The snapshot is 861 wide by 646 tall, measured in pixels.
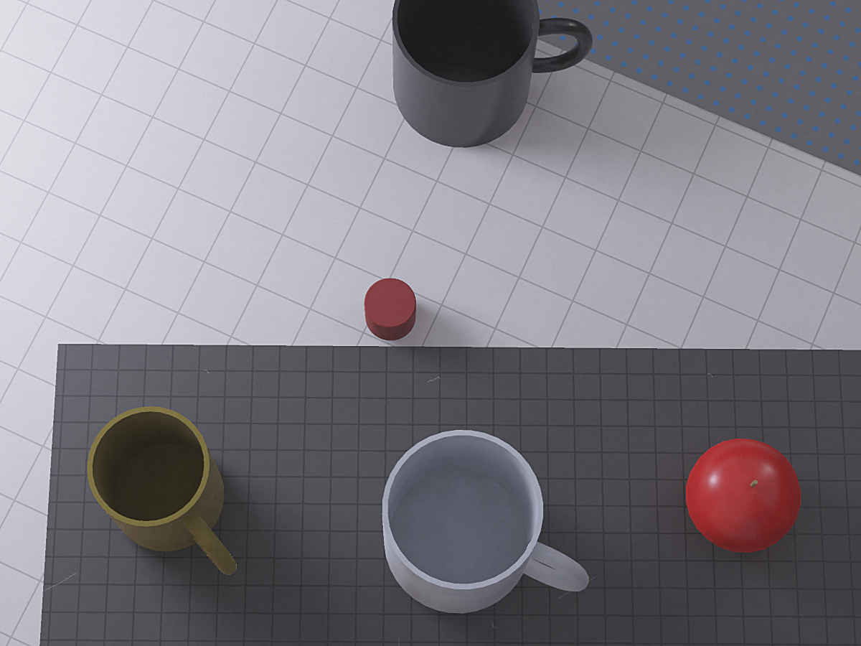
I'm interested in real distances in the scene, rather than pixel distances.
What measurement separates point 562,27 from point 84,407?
37.8cm

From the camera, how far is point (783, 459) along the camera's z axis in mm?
1115

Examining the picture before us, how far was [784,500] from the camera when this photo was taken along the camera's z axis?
1099mm

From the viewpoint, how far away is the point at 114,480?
1141mm

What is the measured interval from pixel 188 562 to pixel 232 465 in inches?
2.56

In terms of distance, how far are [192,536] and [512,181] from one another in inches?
12.12

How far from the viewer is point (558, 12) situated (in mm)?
2282

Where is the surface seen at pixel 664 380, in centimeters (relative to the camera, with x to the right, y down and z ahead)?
(14.7, 3.6, 117.7)

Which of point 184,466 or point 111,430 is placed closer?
point 111,430

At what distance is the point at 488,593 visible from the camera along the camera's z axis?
1074mm

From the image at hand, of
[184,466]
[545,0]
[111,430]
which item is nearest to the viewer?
[111,430]

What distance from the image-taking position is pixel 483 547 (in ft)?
3.75

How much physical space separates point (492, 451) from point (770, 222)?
10.36 inches

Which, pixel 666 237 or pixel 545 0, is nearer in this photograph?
pixel 666 237

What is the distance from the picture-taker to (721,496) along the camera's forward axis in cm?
109.8

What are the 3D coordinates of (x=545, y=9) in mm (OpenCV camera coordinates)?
(140, -382, 2283)

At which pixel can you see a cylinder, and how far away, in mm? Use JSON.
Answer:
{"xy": [390, 309], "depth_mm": 1155}

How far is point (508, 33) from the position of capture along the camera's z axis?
4.012 ft
